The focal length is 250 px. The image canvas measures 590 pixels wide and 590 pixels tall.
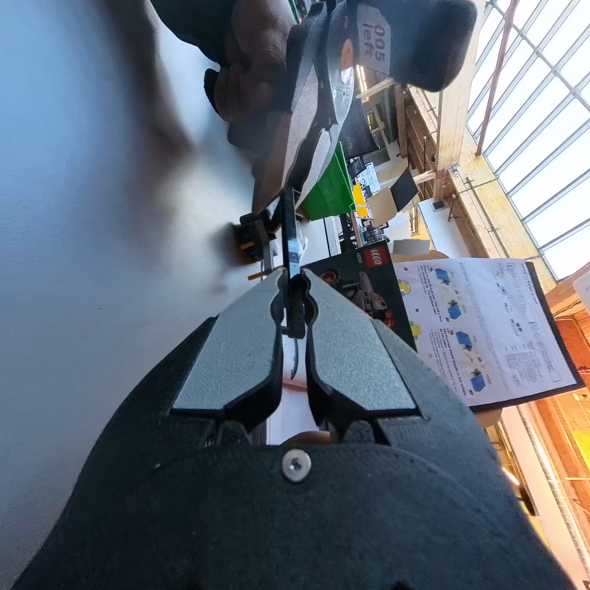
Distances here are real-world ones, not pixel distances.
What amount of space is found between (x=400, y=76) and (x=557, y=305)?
4.999 m

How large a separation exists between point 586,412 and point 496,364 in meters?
5.689

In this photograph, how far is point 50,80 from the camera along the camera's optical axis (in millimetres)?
130

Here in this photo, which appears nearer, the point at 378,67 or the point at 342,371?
the point at 342,371

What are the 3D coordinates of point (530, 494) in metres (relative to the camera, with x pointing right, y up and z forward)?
(3.863, -3.279, 4.060)

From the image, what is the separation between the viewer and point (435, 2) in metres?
0.154

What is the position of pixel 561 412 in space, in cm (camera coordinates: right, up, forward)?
(445.4, -196.7, 413.1)

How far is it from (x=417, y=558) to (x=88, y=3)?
1.010 feet

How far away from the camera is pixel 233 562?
0.038 meters

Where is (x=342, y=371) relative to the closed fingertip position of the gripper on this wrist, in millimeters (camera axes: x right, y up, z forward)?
(15, -37, -78)

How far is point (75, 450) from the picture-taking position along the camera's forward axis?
0.101 meters

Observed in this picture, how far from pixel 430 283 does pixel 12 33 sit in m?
0.575

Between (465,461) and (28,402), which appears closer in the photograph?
(465,461)

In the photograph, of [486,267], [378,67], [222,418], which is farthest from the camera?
[486,267]

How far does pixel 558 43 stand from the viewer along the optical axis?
4.151m

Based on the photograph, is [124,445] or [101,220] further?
[101,220]

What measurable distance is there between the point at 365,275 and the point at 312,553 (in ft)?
1.143

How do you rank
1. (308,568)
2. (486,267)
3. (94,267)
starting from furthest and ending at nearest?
1. (486,267)
2. (94,267)
3. (308,568)

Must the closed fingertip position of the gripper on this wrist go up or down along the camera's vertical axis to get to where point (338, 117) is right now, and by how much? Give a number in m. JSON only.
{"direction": "up", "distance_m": 0.139}

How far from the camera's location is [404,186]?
204.5 centimetres

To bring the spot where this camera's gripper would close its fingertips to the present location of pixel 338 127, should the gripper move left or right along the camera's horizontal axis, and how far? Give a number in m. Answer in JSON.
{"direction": "right", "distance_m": 0.040}

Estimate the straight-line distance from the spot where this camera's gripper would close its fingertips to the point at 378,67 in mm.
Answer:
190

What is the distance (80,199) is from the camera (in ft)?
0.421

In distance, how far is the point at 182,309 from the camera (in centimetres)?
17.0

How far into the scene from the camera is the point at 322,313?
99 millimetres

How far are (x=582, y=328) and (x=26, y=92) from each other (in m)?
6.033

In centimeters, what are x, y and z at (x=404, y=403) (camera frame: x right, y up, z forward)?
(2.9, -2.9, 6.6)
